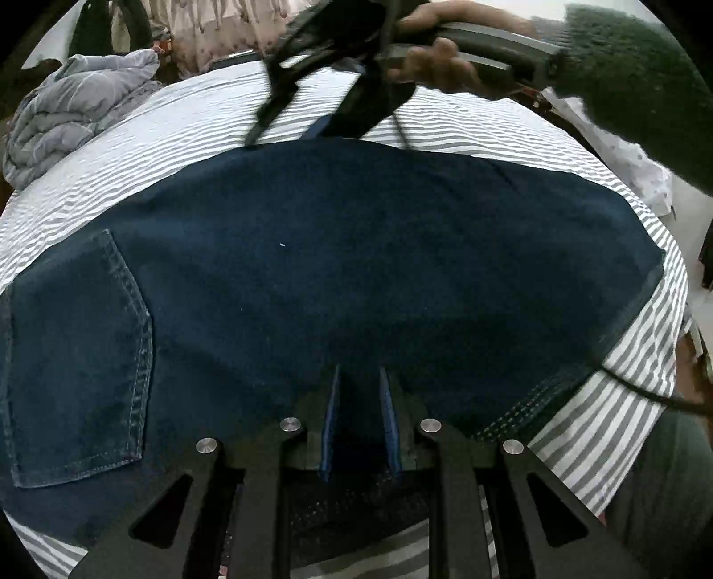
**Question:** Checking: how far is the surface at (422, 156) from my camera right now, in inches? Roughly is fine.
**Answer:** 8 in.

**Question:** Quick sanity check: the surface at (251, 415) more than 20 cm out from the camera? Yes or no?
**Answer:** No.

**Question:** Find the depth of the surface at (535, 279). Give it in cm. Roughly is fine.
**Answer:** 16 cm.

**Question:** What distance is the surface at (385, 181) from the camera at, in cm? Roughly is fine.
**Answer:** 18 cm.

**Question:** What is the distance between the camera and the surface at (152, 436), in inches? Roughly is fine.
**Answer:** 4 in.

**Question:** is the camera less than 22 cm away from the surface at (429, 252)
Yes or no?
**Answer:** Yes.

